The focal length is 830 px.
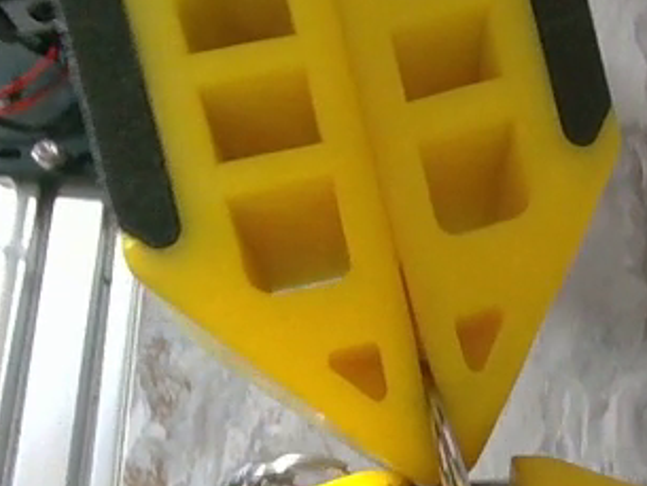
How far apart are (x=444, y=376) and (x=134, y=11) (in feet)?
0.152

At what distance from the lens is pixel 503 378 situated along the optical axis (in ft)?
0.271

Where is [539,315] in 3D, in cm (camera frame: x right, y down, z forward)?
(2.2, 0.7, 8.2)

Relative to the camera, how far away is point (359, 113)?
0.081 meters

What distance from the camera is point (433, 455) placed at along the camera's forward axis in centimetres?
8.3

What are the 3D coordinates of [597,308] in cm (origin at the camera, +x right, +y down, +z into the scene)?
(14.4, 3.5, 42.4)

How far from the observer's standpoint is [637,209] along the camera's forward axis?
17.81 inches

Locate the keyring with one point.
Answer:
(448,474)

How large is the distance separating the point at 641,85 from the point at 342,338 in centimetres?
46.5

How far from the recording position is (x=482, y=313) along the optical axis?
0.082 m

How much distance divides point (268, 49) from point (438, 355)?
34 mm

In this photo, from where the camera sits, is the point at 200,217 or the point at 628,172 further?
the point at 628,172

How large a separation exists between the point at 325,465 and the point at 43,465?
4.60 inches

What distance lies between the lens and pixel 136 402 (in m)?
0.383

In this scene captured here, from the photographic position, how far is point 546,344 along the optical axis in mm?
414

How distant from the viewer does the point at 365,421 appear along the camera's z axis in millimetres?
82

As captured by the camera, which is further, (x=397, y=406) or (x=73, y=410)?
(x=73, y=410)

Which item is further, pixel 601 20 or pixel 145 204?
pixel 601 20
